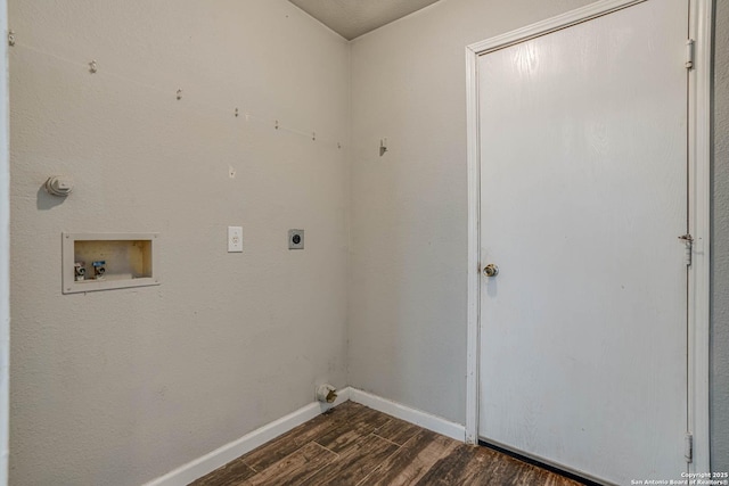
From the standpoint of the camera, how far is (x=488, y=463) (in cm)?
172

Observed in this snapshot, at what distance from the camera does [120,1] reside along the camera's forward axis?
1.35 meters

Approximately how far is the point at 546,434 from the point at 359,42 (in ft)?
8.29

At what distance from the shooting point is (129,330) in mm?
1402

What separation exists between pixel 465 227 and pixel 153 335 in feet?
5.15

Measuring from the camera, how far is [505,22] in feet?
5.80

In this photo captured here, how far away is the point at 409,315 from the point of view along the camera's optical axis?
2.13 m

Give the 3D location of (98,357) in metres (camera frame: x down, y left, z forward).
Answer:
(0.44, 1.01, 1.32)

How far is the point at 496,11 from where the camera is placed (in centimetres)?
179

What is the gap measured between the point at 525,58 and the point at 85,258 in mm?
2117

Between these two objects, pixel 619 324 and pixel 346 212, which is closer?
pixel 619 324

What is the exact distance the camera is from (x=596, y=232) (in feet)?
5.07

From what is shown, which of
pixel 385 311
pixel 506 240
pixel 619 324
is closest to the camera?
pixel 619 324

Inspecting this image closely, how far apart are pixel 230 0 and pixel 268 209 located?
40.3 inches

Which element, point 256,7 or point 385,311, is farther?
point 385,311

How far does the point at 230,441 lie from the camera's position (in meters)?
1.74

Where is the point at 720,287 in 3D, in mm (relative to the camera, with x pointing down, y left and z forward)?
(165, -1322, 1301)

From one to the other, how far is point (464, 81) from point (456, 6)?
1.40 feet

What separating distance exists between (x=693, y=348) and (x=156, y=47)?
8.07 ft

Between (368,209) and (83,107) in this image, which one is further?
(368,209)

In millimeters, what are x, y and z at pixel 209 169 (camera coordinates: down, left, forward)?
(-347, 728, 1639)

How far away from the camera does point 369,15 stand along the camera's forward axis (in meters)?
2.11

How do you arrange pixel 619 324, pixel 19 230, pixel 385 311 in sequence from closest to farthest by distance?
pixel 19 230 < pixel 619 324 < pixel 385 311
